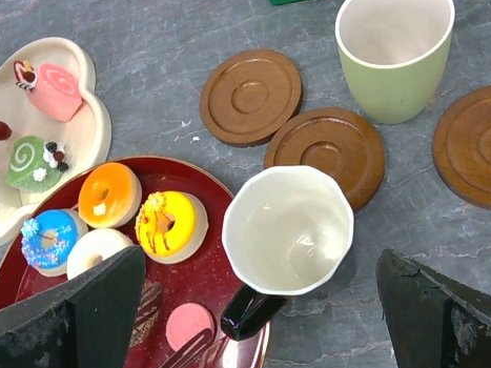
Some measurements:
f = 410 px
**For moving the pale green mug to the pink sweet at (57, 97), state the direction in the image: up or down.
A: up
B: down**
B

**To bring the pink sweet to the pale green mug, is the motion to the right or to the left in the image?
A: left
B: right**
B

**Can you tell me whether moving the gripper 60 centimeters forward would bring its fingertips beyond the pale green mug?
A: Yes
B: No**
A

